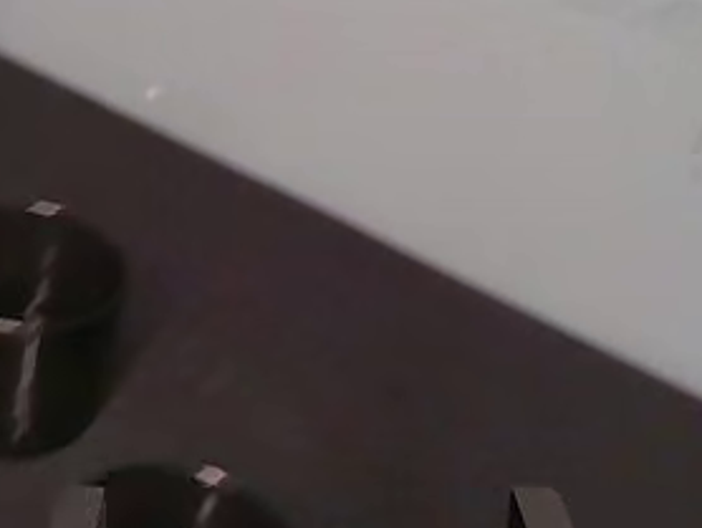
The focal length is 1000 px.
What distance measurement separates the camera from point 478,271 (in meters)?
0.490

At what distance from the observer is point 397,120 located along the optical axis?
0.473m

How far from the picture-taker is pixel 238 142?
0.513 metres

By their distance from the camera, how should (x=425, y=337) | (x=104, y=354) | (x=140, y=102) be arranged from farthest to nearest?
1. (x=140, y=102)
2. (x=425, y=337)
3. (x=104, y=354)

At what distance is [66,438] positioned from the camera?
330mm

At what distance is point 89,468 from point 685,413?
26.3cm

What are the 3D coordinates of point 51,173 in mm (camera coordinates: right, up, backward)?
(-142, 43, -460)

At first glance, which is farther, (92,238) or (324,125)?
(324,125)

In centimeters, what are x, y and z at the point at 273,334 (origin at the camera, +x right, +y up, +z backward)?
(-3.2, -2.9, -41.2)

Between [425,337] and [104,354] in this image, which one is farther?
[425,337]

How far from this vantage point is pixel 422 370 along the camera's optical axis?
1.384ft

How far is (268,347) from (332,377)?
28mm

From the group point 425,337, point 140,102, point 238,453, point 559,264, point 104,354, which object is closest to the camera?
point 104,354

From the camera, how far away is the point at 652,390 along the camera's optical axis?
457mm

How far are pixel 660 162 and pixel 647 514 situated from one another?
0.146 metres

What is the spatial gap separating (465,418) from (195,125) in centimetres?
21.8

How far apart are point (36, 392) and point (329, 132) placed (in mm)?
229

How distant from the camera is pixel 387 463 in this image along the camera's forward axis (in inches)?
14.65

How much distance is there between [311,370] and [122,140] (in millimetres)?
177

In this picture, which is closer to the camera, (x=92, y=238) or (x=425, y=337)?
(x=92, y=238)

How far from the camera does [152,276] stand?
0.418m

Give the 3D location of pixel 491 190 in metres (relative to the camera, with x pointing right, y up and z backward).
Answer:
(0.065, 0.034, -0.470)

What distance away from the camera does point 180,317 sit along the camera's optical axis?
40.4cm
